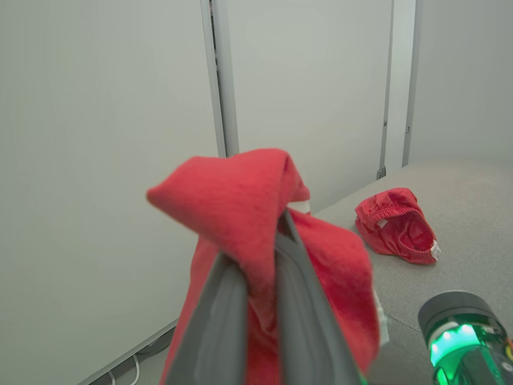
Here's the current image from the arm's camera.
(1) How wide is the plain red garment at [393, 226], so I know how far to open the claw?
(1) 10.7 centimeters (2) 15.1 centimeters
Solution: (1)
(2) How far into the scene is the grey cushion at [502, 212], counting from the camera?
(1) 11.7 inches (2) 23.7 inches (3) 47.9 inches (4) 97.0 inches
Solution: (2)
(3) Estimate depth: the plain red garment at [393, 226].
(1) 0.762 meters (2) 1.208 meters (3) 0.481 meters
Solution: (3)
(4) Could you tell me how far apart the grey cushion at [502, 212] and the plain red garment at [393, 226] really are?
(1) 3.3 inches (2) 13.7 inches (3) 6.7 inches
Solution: (2)
